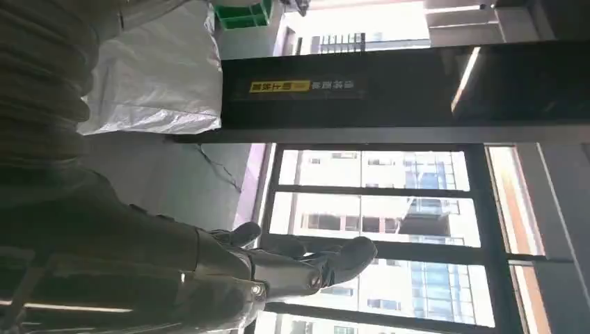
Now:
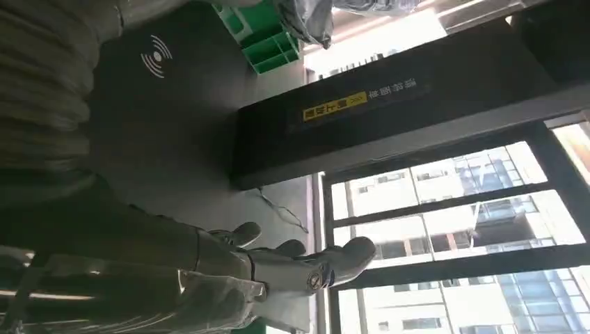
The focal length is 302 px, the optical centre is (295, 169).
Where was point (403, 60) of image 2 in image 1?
[348, 62]
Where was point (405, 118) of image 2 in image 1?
[335, 115]
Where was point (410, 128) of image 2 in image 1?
[336, 125]
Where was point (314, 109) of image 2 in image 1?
[262, 84]
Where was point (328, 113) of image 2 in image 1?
[272, 91]
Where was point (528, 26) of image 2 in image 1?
[453, 66]
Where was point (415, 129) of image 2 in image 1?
[340, 127]
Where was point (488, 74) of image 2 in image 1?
[411, 94]
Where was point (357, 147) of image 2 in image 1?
[289, 130]
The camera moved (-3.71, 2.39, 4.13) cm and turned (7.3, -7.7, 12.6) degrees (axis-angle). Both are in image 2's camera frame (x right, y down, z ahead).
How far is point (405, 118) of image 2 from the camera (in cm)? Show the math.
Same point in image 1: (335, 115)
Lens distortion: small
Without the rotation = (335, 115) rotated by (-7.3, 7.7, -12.6) degrees = (367, 141)
Shift in x = 367 - 405 = -38 px
Pixels from centre = 367 - 295 = 72 px
Depth = (focal length * move right - pixels from centre * move ahead) / shift = (302 * (-3.71) - 72 * 4.13) / (-38) = (-1120.42 - 297.36) / (-38) = -1417.78 / (-38) = 37.3 cm
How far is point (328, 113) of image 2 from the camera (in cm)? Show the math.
Same point in image 1: (272, 91)
Lens distortion: small
Without the rotation = (272, 91) rotated by (-7.3, 7.7, -12.6) degrees = (301, 133)
Shift in x = 301 - 328 = -27 px
Pixels from centre = 301 - 295 = 6 px
Depth = (focal length * move right - pixels from centre * move ahead) / shift = (302 * (-3.71) - 6 * 4.13) / (-27) = (-1120.42 - 24.78) / (-27) = -1145.2 / (-27) = 42.4 cm
